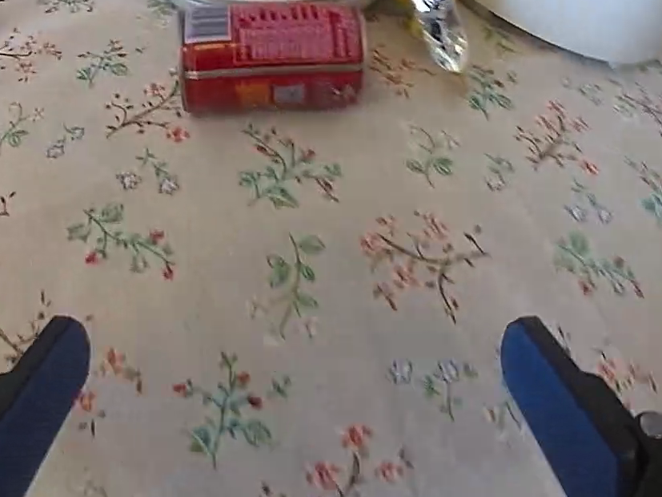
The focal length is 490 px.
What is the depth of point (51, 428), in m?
0.08
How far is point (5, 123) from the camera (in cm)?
23.1
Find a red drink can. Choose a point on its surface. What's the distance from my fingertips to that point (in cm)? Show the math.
Where the fingertips would meet: pixel (293, 312), depth ≈ 13.1 cm
Red drink can: pixel (245, 56), depth ≈ 20.8 cm
Forward = object depth - fingertip depth = 20.8 - 13.1 = 7.7 cm
Right of the fingertips ≈ -2.1 cm
Down from the fingertips ≈ -9.0 cm
Straight-line distance = sqrt(forward^2 + right^2 + down^2) = sqrt(7.7^2 + (-2.1)^2 + (-9.0)^2) = 12.0 cm
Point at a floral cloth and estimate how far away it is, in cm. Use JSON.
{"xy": [294, 476], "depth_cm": 14.7}
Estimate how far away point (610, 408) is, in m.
0.07
